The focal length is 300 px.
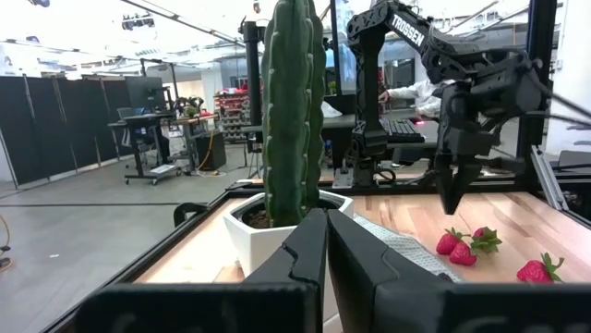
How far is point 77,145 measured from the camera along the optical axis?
4734mm

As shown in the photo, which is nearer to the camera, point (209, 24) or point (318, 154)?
point (318, 154)

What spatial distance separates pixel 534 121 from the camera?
0.67 meters

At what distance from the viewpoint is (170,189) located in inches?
148.43

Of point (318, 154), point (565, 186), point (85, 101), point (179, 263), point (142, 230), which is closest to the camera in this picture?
point (318, 154)

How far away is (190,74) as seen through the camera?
17.690 feet

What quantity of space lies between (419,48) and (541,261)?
375 mm

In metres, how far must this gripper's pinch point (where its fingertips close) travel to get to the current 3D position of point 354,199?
0.66

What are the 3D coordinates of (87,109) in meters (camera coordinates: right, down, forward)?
(-3.460, -0.984, 4.856)

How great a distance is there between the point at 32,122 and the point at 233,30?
330.6 cm

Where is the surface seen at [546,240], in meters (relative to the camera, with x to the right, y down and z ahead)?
(0.415, 0.117, 0.494)

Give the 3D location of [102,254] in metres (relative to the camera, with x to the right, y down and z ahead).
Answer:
(-1.543, 0.672, 2.341)

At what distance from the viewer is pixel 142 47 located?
5086 mm

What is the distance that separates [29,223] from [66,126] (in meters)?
2.08

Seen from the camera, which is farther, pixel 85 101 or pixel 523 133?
pixel 85 101

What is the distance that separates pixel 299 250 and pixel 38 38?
20.886 ft

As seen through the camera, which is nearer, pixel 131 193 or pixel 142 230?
pixel 142 230

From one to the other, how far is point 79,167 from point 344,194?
5427 mm

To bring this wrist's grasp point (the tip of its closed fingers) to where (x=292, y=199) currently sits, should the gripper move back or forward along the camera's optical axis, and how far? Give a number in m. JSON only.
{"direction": "forward", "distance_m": 0.216}

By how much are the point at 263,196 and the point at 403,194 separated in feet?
1.55

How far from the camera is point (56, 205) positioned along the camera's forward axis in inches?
141.19

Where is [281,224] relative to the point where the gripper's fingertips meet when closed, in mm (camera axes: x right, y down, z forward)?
(-29, 41, 220)

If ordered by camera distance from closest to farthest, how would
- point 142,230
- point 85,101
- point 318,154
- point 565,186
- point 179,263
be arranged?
1. point 318,154
2. point 179,263
3. point 565,186
4. point 142,230
5. point 85,101

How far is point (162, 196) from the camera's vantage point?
352.1cm

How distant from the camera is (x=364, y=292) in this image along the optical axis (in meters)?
0.06

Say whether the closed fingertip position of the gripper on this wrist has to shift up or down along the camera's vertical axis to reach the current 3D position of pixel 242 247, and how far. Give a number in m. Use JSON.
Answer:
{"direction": "down", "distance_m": 0.063}

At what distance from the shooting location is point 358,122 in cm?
71.5
